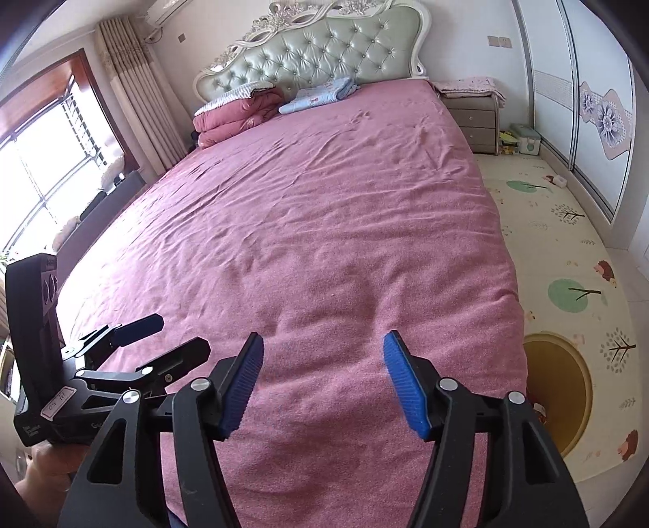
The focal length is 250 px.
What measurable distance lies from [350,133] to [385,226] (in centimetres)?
49.5

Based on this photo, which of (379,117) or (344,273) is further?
(379,117)

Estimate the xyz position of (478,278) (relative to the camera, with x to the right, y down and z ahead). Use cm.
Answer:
(16.8, 0.6, 23.2)

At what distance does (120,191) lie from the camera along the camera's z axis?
1.634 meters

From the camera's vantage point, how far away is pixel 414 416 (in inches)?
2.82

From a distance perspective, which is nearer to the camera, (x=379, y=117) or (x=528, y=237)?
(x=379, y=117)

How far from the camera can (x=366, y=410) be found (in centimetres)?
17.0

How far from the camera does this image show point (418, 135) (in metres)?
0.513

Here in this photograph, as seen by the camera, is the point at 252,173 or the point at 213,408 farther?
the point at 252,173

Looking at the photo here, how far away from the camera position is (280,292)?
29.5 centimetres

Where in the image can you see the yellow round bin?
[568,390]

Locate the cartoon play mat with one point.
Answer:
[568, 252]

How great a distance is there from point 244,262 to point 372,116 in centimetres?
73.4

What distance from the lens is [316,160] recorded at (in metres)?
0.564

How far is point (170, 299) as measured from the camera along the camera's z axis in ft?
1.207

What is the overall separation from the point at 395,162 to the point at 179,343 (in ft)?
1.614

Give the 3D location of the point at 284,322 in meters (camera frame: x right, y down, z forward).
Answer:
(-0.040, 0.053, 0.261)

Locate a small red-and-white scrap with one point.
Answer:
[541,409]

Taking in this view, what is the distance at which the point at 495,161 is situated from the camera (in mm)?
1253

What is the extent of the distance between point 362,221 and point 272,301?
0.166 m
